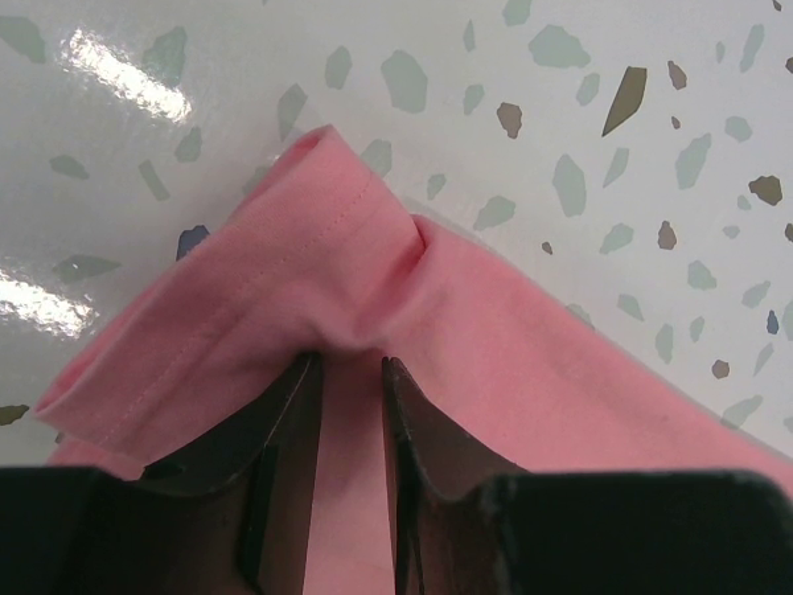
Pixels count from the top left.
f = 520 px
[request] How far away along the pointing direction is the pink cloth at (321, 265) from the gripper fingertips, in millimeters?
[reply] 19
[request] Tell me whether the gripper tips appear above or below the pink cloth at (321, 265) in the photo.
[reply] below
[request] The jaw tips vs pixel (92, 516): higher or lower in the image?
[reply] higher
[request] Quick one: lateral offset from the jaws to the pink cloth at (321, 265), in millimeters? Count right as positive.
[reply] -8
